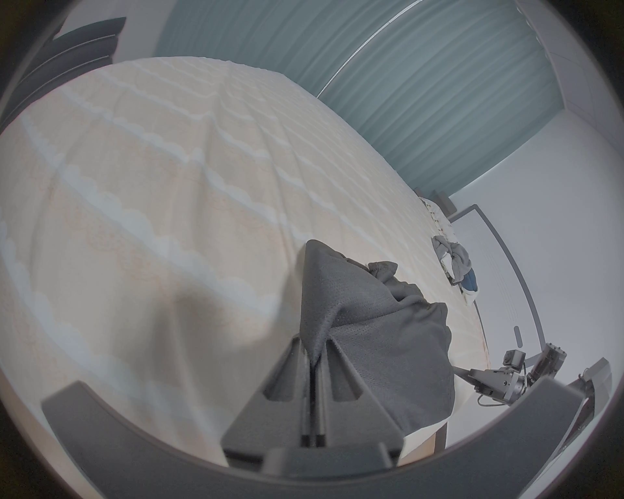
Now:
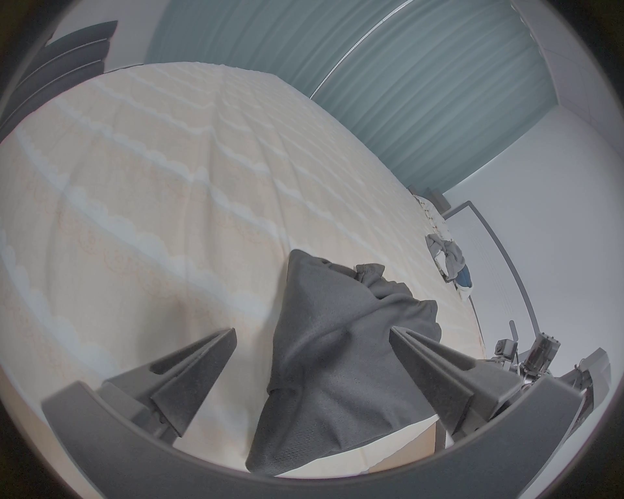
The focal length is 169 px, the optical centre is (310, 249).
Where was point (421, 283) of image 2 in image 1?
[427, 285]
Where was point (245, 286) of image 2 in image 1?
[236, 272]
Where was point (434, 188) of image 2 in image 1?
[440, 191]
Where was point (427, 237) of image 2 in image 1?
[433, 238]
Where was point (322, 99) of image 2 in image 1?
[328, 99]
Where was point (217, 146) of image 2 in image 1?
[217, 132]
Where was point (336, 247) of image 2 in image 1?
[340, 239]
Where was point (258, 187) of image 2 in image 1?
[257, 172]
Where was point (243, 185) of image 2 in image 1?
[242, 170]
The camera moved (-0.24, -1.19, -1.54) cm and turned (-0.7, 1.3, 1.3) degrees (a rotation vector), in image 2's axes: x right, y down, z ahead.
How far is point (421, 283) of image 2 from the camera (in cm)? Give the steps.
Match in image 1: (427, 285)
Lens distortion: too large to triangulate
Depth ≈ 37.3 cm
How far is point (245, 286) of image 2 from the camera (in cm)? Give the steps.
Match in image 1: (236, 272)
Lens distortion: small
Corrected for the turn = (236, 272) rotated by (0.7, -1.3, -1.3) degrees = (232, 272)
Shift in y = 272 − 286 = -14 px
Pixels from centre = 272 − 249 = 23 px
Depth = (focal length × move down − pixels from centre × move ahead) ÷ shift = (169 × (-1.19) − 23 × (-1.54)) ÷ (-14) = (-201.11 − (-35.42)) ÷ (-14) = -165.69 ÷ (-14) = 11.8 cm
